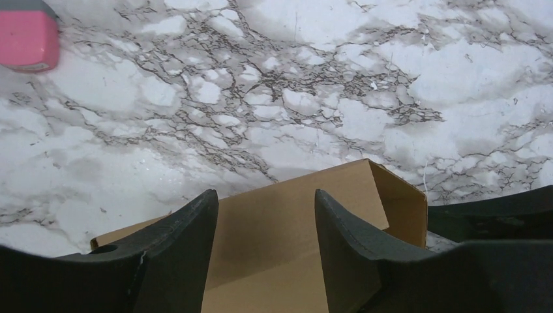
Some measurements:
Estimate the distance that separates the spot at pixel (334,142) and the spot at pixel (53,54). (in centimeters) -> ~26.2cm
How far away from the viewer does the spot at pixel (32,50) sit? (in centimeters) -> ~22.3cm
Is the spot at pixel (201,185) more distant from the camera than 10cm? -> Yes
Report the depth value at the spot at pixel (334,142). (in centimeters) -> ~28.8cm
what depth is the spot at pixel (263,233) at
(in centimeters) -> ~16.4cm
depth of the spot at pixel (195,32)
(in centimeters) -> ~26.8cm
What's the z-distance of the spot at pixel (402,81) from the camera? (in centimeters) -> ~30.7cm
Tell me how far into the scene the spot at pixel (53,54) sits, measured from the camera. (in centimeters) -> ~23.5cm
